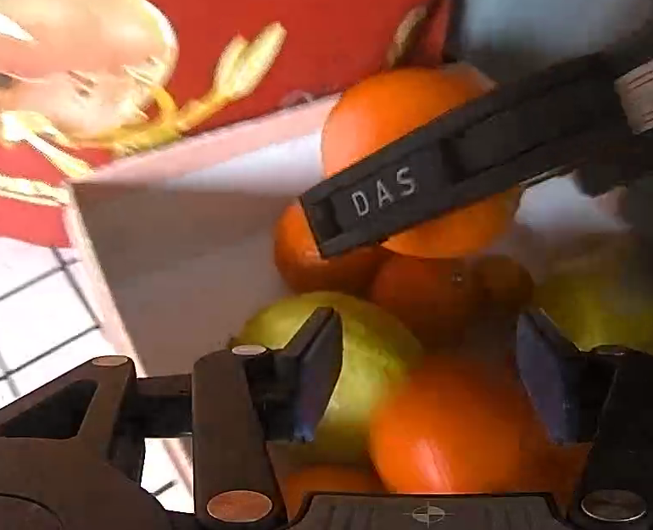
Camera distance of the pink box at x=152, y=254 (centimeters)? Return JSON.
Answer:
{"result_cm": 26.1}
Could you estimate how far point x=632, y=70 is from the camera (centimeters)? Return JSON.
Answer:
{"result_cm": 11.5}
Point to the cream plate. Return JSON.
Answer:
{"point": null}
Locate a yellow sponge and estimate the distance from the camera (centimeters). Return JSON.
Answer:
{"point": null, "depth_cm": null}
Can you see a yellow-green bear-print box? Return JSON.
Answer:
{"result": false}
